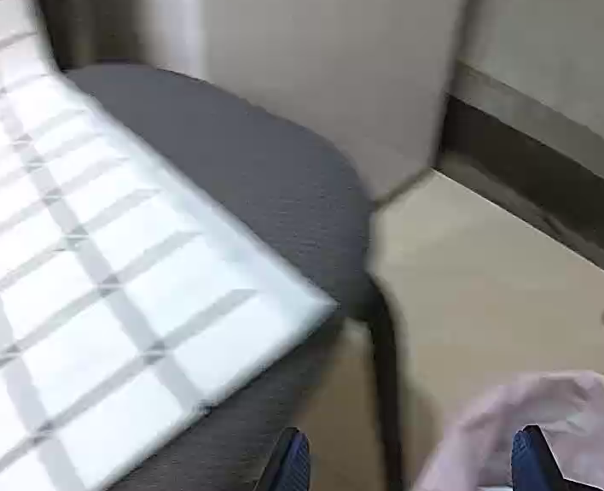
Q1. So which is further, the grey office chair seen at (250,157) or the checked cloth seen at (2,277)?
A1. The grey office chair

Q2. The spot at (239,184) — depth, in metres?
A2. Approximately 0.227 metres

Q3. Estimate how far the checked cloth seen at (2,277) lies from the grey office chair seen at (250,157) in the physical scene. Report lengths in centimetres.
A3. Approximately 12.4 centimetres

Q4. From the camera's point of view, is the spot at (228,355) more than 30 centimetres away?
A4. No

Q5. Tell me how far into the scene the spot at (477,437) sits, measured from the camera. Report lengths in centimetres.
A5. Approximately 34.9 centimetres

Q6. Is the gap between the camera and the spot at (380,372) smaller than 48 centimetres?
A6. Yes

